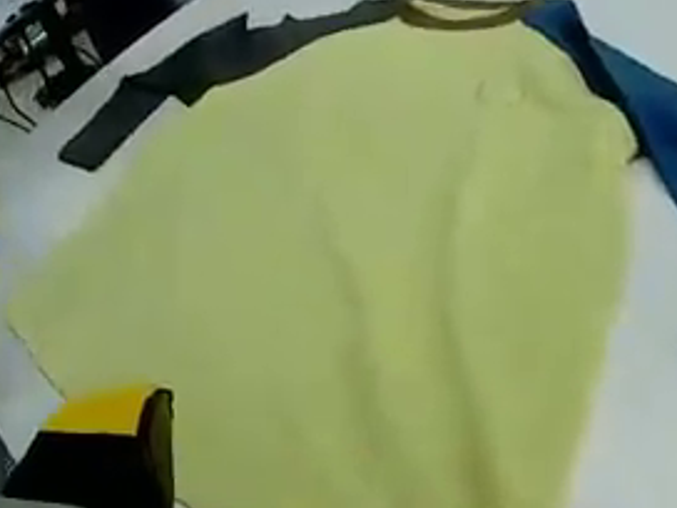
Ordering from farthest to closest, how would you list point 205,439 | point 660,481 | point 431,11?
point 431,11
point 205,439
point 660,481

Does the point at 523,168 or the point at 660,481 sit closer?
the point at 660,481

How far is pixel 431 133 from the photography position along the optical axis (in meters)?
0.310

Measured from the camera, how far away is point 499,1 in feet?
1.325

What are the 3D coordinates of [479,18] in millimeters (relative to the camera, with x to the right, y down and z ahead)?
(110, -191, 384)

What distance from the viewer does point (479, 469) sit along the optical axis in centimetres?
18.0

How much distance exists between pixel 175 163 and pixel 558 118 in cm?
27.6

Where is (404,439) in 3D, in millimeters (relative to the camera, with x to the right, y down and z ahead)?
(23, 74, 199)

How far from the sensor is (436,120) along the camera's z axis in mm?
317

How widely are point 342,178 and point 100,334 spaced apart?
17.6 centimetres

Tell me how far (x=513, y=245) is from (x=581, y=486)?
119mm

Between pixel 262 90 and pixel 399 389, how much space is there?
0.941ft

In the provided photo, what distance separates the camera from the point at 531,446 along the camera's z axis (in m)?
0.178

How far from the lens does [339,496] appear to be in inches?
7.56

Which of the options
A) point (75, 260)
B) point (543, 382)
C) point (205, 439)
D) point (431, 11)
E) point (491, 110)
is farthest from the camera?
point (431, 11)

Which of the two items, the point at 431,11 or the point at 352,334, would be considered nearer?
the point at 352,334

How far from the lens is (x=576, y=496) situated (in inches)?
6.33

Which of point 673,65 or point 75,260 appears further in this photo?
point 75,260

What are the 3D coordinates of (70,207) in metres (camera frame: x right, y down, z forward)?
(-0.227, -0.028, 0.400)

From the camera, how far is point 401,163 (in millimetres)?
303

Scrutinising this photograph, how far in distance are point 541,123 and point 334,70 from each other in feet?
0.592

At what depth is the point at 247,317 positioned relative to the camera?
26.5 cm

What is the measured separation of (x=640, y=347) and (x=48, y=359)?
0.324m
